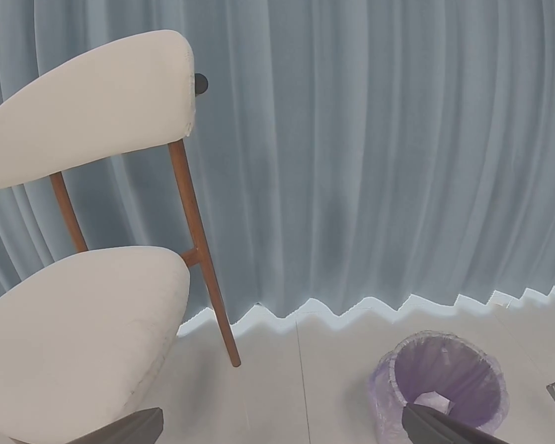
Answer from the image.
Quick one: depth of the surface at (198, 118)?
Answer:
606mm
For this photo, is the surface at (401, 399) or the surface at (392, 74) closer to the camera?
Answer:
the surface at (401, 399)
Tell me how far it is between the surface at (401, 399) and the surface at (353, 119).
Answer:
608mm
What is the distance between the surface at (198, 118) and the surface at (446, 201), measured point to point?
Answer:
754mm
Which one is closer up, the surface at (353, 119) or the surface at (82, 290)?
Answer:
the surface at (82, 290)
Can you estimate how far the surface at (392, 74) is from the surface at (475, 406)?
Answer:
797mm
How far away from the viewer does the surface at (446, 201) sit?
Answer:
751mm
